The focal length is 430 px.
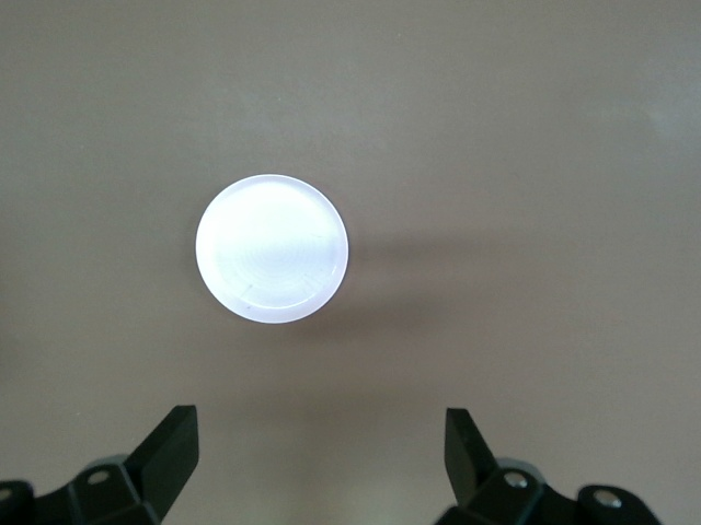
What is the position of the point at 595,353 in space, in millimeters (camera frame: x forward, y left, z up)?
(584, -336, -125)

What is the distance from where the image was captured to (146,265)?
532mm

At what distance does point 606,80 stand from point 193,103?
1.670ft

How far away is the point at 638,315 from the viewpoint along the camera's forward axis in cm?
57.8

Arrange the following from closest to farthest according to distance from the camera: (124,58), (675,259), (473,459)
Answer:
(473,459) < (124,58) < (675,259)

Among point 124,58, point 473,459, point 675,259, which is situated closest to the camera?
point 473,459

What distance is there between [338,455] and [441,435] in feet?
0.48

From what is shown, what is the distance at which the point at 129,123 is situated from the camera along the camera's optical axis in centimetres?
50.2

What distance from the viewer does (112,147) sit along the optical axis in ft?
1.66

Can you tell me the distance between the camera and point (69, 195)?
0.51 metres

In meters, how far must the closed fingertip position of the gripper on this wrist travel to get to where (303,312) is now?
0.38

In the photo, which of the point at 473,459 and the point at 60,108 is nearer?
the point at 473,459

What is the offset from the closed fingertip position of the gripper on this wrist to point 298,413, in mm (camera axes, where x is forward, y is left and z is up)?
(411, 64, -144)

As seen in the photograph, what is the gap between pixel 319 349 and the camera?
56.2 cm

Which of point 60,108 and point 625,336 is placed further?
point 625,336

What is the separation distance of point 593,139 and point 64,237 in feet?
2.22

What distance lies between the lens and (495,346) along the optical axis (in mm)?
575

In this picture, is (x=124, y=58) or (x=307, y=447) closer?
(x=124, y=58)

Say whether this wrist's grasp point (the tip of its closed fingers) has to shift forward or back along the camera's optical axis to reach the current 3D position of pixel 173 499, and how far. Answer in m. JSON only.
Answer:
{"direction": "back", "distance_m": 0.036}

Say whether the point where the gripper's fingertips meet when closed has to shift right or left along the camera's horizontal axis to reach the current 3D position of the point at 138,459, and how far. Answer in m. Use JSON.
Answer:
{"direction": "left", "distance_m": 0.048}

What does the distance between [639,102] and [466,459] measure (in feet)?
1.93

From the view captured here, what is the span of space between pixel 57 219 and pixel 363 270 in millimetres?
383

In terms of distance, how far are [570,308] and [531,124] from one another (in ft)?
0.82

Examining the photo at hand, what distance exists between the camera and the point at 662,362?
1.939 ft

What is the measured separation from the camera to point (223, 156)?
0.52m

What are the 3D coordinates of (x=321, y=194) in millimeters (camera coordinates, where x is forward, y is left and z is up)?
(529, 40, 87)

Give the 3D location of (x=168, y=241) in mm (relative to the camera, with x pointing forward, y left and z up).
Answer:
(528, 232, 29)
